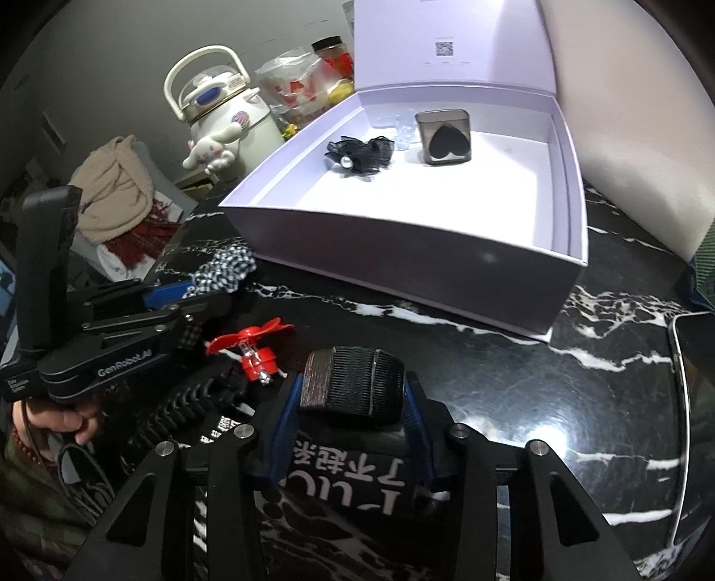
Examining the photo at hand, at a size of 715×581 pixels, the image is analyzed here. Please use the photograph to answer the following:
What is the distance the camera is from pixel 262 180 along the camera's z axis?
20.0cm

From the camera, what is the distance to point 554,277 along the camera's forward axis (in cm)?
8.2

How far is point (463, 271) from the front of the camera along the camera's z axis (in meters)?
0.110

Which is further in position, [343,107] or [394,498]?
[343,107]

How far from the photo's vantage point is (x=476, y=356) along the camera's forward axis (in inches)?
4.87

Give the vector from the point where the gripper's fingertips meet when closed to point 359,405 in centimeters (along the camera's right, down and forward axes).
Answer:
(0.1, -0.1, -3.6)

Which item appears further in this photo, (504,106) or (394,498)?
(504,106)

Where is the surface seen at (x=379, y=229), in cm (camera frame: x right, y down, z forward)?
(1.2, -3.3, 11.6)

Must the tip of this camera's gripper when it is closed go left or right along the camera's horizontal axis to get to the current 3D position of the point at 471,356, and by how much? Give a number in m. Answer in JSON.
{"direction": "right", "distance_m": 0.057}

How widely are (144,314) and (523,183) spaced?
27.9 centimetres

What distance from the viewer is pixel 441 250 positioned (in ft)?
0.351

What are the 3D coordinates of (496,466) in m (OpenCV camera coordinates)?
(0.041, 0.046, 0.061)

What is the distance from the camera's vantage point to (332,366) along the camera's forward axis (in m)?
0.095

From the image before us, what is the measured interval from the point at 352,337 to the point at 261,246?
0.345 feet

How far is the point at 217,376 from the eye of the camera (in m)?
0.132

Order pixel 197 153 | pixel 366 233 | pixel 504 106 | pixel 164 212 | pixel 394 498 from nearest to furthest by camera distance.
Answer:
pixel 394 498, pixel 366 233, pixel 504 106, pixel 197 153, pixel 164 212

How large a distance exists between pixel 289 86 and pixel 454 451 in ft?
1.468

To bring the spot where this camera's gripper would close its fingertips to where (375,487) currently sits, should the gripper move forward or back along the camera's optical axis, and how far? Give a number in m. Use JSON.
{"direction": "back", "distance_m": 0.039}

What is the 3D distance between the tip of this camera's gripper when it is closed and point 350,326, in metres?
0.036

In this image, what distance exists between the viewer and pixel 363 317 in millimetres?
157

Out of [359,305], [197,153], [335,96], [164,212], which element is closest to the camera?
[359,305]

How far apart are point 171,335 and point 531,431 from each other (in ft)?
0.608

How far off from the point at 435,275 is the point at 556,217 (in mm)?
105

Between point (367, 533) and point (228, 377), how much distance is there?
10.6 centimetres

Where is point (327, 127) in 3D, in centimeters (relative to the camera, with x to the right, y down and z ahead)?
(-2.5, -17.9, 23.6)

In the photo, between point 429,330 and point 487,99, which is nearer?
point 429,330

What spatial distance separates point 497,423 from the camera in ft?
0.340
